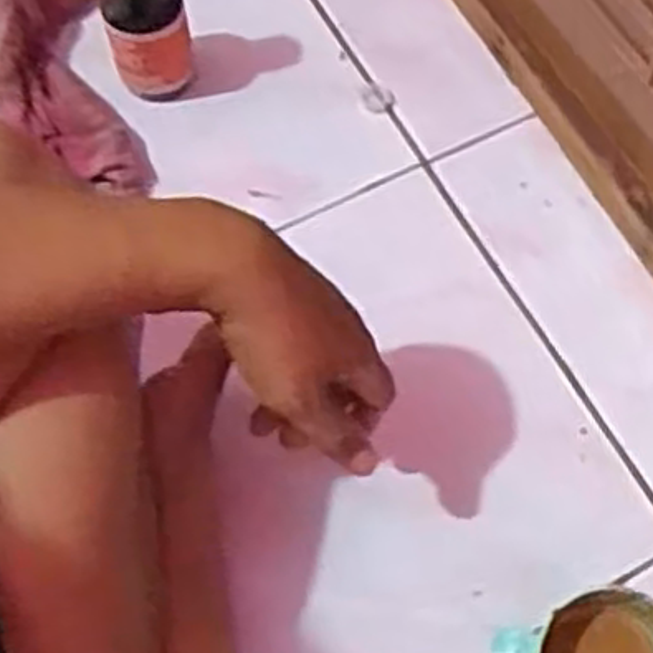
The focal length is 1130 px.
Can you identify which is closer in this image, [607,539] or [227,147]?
[607,539]

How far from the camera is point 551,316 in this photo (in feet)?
2.40

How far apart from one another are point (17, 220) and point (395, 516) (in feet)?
0.96

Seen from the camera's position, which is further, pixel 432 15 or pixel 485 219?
pixel 432 15

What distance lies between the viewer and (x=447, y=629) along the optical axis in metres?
0.63

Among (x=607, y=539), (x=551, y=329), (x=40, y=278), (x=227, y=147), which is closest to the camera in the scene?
(x=40, y=278)

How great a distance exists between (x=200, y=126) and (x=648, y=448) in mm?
385

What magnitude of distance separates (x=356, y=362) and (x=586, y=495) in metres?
0.20

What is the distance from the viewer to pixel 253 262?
1.697 ft

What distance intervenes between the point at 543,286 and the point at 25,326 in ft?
1.20

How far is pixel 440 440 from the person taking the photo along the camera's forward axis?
680 mm

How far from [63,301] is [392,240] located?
0.30 meters

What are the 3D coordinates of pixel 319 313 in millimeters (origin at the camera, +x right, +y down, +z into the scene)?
(-3, -6, 538)

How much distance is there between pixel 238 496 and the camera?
2.106 feet

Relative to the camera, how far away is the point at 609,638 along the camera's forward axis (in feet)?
1.88

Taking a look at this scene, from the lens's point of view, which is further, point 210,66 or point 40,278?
point 210,66

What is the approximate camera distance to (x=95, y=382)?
520 mm

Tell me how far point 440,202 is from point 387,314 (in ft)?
0.32

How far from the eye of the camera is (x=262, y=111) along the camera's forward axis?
0.81 m

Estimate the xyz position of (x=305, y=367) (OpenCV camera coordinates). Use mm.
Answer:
(-9, 19, 529)

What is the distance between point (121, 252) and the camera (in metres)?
0.49

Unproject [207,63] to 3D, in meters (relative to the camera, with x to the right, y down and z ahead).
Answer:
(-0.086, -0.191, 0.827)

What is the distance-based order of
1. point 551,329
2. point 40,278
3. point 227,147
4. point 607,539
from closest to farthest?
1. point 40,278
2. point 607,539
3. point 551,329
4. point 227,147
